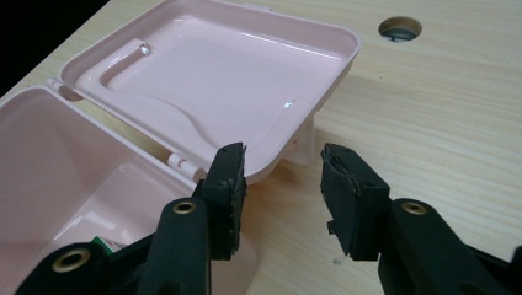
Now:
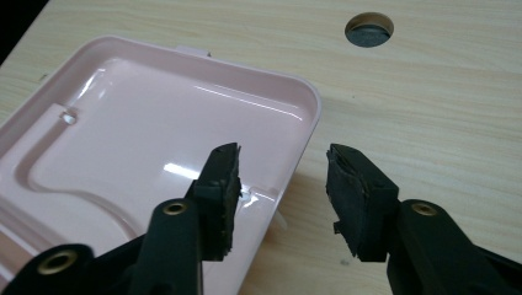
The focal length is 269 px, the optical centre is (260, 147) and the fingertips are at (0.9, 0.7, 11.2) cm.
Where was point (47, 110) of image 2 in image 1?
[129, 41]
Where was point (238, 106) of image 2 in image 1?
[286, 51]
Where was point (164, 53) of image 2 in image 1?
[232, 9]
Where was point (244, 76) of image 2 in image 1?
[296, 27]
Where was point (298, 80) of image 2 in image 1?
[344, 29]
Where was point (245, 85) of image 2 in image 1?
[296, 36]
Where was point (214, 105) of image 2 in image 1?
[267, 51]
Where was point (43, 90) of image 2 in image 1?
[131, 25]
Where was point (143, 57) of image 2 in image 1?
[212, 13]
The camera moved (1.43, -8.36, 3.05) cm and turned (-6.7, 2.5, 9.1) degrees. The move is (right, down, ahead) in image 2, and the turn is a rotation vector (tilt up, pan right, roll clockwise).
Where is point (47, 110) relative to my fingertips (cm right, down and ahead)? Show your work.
Match in image 1: (129, 41)
Lens distortion: small
With the camera's turn undone = (129, 41) rotated by (6.7, -2.5, -9.1) degrees = (88, 25)
Shift in y = 25 − 110 = -85 px
Pixels from centre = 25 − 147 = -122 px
Depth = (focal length × move down − pixels from centre × move ahead) ÷ shift = (269 × (-8.36) − (-122) × 3.05) ÷ (-85) = (-2248.84 − (-372.1)) ÷ (-85) = -1876.74 ÷ (-85) = 22.1 cm
Right of the camera ≈ -17.7 cm
Down from the camera ≈ -3.1 cm
From the fingertips = (right, down, depth) − fingertips = (-17.7, -3.1, 22.1) − (0.9, 0.7, 11.2) = (-18.6, -3.8, 10.9) cm
Is that point where the fingertips would close? no
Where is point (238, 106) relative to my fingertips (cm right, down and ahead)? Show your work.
Match in image 1: (286, 51)
Lens distortion: small
With the camera's turn undone = (286, 51) rotated by (6.7, -2.5, -9.1) degrees = (256, 12)
Shift in y = 12 − 106 = -94 px
Pixels from centre = 12 − 147 = -135 px
Depth = (focal length × move down − pixels from centre × move ahead) ÷ shift = (269 × (-8.36) − (-135) × 3.05) ÷ (-94) = (-2248.84 − (-411.75)) ÷ (-94) = -1837.09 ÷ (-94) = 19.5 cm
Right of the camera = (x − centre x) × depth ÷ focal length = (238 − 260) × 19.5 ÷ 269 = -1.6 cm
Down from the camera = (y − centre y) × depth ÷ focal length = (106 − 147) × 19.5 ÷ 269 = -3.0 cm
From the fingertips = (right, down, depth) − fingertips = (-1.6, -3.0, 19.5) − (0.9, 0.7, 11.2) = (-2.5, -3.7, 8.3) cm
Is that point where the fingertips would close? no
